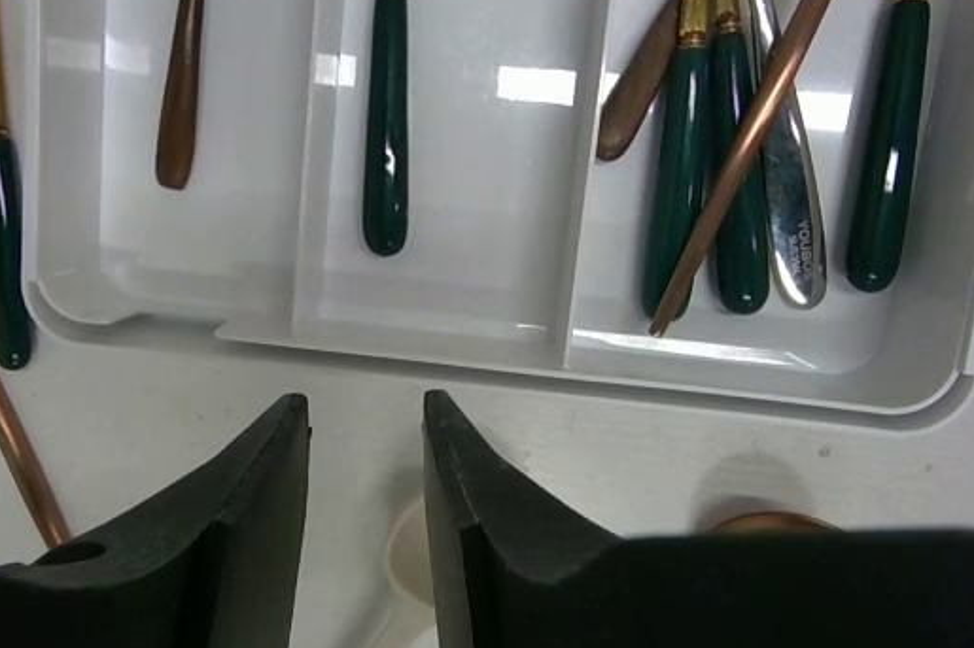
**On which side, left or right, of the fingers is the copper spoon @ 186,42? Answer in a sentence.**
With respect to the fingers, the copper spoon @ 186,42 is located on the left.

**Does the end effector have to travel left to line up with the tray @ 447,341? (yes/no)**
No.

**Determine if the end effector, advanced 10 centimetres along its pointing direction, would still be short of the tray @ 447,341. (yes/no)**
No.

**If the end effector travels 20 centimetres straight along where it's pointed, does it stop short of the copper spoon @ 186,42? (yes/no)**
No.

